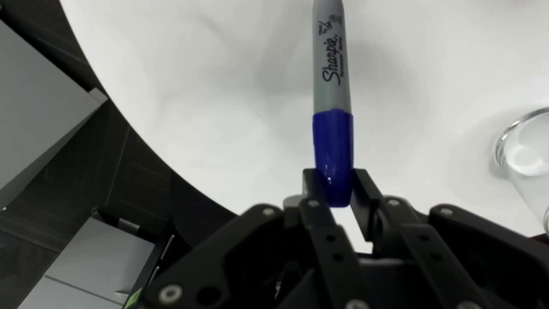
Input: is the point at [378, 137] behind the pen @ [332, 92] depth-wise
Output: yes
Input: The point at [508, 133] is how far from the camera? (in inches) Tell me briefly.
Output: The estimated depth of the point at [508, 133] from the camera is 11.2 in.
Input: Is the point at [113, 192] more distant from the camera than 30 in?
Output: yes
Input: How far off is the point at [183, 215] from the pen @ [332, 92]? (in inches) Tell me briefly.
Output: The straight-line distance between the pen @ [332, 92] and the point at [183, 215] is 27.6 in.
